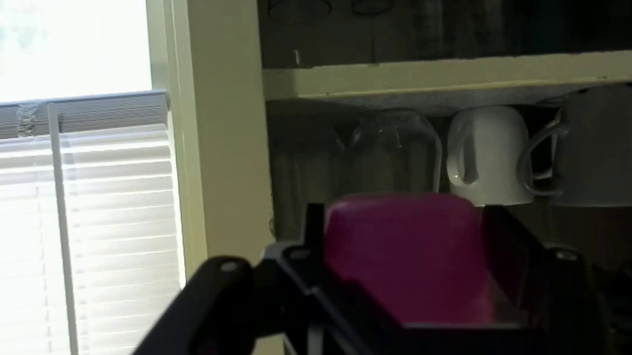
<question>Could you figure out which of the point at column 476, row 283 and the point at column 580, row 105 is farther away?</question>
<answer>point at column 580, row 105</answer>
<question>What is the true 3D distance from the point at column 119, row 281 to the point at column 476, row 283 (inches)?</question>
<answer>22.4</answer>
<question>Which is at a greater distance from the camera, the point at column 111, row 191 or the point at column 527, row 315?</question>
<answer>point at column 111, row 191</answer>
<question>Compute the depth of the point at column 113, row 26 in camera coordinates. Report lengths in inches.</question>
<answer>25.5</answer>
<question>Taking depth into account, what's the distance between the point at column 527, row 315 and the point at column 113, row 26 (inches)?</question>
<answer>27.1</answer>
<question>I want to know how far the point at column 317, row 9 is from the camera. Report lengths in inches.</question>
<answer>22.5</answer>
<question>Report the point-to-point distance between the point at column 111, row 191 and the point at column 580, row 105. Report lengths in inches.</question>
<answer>22.0</answer>
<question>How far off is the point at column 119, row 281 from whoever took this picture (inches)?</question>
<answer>23.7</answer>
